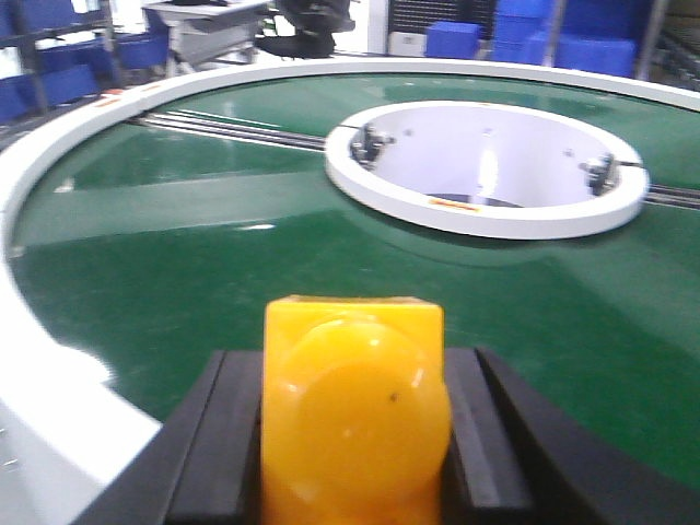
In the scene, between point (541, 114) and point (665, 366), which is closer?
point (665, 366)

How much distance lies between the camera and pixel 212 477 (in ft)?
0.272

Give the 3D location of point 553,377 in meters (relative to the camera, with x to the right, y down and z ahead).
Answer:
(0.206, 0.132, 0.542)

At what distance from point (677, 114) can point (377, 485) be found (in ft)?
5.423

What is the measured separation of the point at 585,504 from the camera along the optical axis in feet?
0.236

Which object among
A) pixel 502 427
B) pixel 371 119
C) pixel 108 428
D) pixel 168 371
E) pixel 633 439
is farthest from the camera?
pixel 371 119

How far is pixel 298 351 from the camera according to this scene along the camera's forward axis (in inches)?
3.64

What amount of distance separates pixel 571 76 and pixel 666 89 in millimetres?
269

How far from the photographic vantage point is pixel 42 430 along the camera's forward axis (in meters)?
0.412

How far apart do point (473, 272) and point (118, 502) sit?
2.181ft

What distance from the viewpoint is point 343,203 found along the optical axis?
0.882m

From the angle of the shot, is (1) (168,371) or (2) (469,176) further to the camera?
(2) (469,176)

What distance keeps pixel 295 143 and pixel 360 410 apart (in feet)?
3.553

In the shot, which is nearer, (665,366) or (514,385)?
(514,385)

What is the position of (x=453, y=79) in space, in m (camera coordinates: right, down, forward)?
(0.342, -0.537, 1.748)

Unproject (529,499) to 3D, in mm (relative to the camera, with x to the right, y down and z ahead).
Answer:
(28, 39, 85)

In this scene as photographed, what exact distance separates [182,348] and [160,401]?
0.076 m

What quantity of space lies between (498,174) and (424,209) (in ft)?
2.035

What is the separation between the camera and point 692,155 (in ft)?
3.801

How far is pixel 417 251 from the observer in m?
0.758

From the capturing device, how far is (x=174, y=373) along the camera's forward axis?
529 mm

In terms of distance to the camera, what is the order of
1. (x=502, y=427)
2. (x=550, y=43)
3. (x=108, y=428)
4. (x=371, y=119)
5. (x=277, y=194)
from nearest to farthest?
(x=502, y=427), (x=108, y=428), (x=277, y=194), (x=371, y=119), (x=550, y=43)

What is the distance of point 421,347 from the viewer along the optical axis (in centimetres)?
9.4
